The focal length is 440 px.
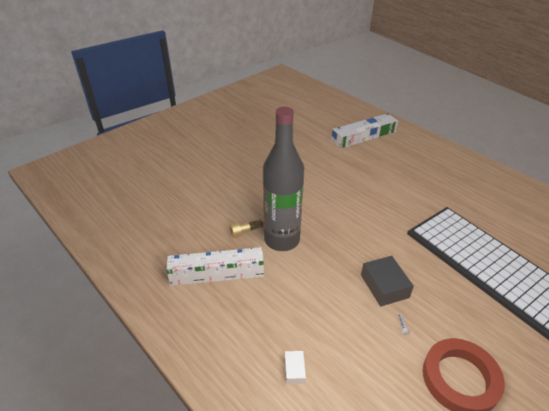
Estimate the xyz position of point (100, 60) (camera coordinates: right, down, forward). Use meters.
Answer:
(-0.756, -0.633, 1.906)

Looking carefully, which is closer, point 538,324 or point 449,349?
point 449,349

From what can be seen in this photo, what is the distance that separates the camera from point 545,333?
740 millimetres

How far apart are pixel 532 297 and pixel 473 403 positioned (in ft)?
0.86

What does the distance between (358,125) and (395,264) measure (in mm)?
495

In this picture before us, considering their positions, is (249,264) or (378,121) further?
(378,121)

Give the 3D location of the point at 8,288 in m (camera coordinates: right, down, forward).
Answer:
(-1.193, 0.375, 1.960)

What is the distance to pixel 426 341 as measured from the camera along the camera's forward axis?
2.433ft

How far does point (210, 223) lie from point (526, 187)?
755 millimetres

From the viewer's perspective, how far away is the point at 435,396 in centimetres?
66.5

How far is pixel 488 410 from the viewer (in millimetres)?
645

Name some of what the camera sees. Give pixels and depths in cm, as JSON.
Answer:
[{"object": "bottle", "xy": [283, 187], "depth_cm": 78.1}, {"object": "box", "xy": [386, 281], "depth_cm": 79.0}, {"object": "block", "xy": [294, 367], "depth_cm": 68.5}]

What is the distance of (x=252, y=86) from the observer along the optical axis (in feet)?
4.73

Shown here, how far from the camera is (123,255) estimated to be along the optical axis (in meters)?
0.88

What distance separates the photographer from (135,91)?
2.08 metres

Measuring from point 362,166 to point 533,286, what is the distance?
468 mm

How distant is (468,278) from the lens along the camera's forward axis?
2.737 feet

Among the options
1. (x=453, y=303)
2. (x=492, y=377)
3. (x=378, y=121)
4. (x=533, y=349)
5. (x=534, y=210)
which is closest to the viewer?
(x=492, y=377)
